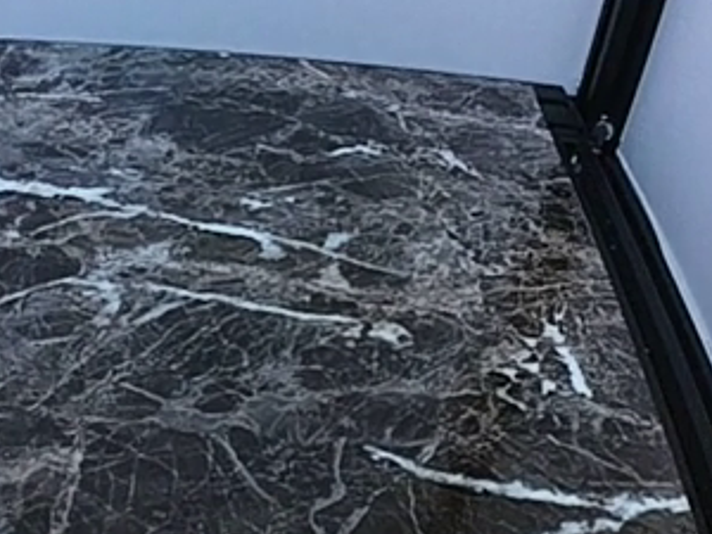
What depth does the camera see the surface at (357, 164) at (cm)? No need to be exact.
40

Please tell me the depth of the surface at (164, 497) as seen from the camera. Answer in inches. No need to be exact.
10

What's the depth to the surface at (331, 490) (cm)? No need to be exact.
26

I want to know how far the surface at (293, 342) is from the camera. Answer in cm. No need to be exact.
30

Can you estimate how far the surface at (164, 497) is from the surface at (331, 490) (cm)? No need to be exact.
5

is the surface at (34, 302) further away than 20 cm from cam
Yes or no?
yes

